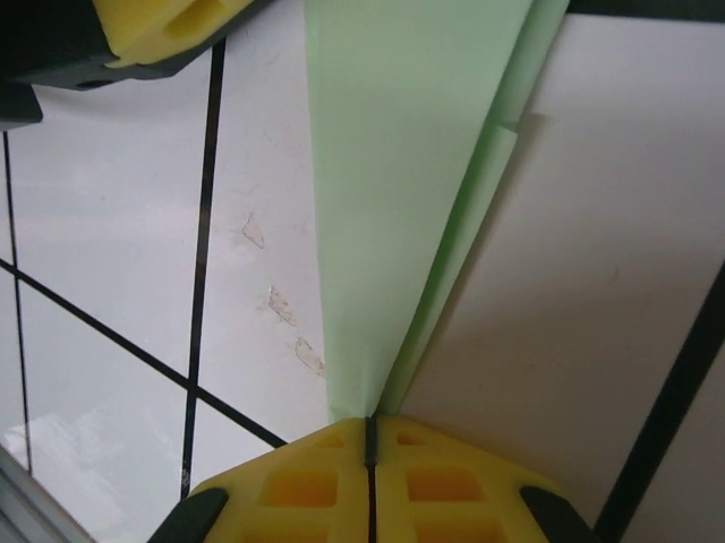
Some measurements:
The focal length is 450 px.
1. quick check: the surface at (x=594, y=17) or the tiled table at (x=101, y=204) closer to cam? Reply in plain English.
Between the tiled table at (x=101, y=204) and the surface at (x=594, y=17), the nearer to the camera turns out to be the surface at (x=594, y=17).
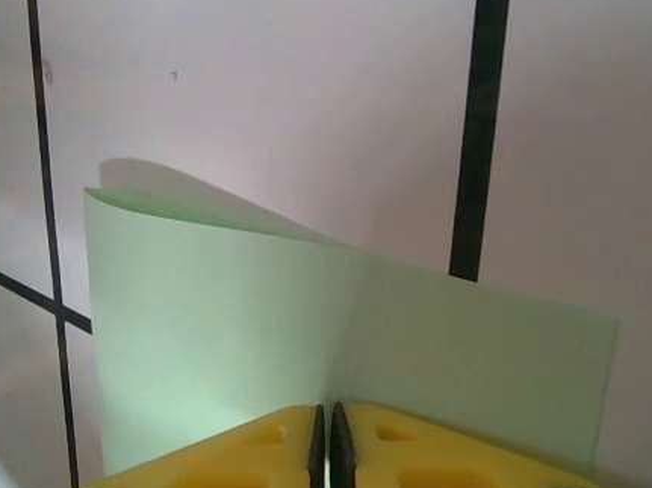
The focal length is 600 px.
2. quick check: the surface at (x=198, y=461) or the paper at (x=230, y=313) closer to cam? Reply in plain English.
Between the paper at (x=230, y=313) and the surface at (x=198, y=461), the nearer to the camera turns out to be the surface at (x=198, y=461).
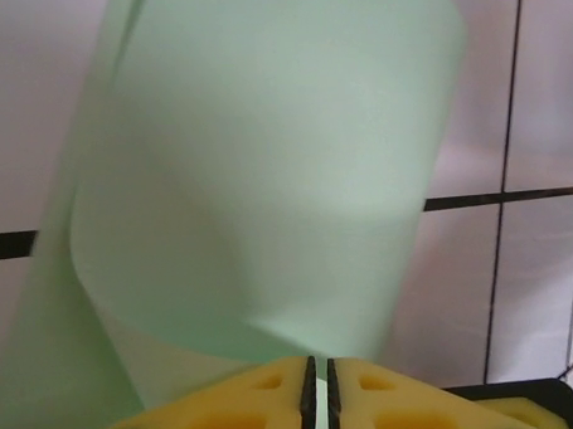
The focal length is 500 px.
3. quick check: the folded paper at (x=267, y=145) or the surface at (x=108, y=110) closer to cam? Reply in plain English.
Between the surface at (x=108, y=110) and the folded paper at (x=267, y=145), the nearer to the camera turns out to be the surface at (x=108, y=110).
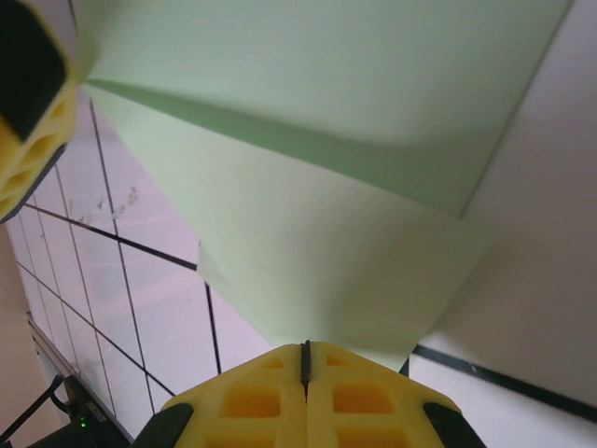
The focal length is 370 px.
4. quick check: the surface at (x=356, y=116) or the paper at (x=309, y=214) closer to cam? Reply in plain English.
Between the paper at (x=309, y=214) and the surface at (x=356, y=116), the nearer to the camera turns out to be the surface at (x=356, y=116).
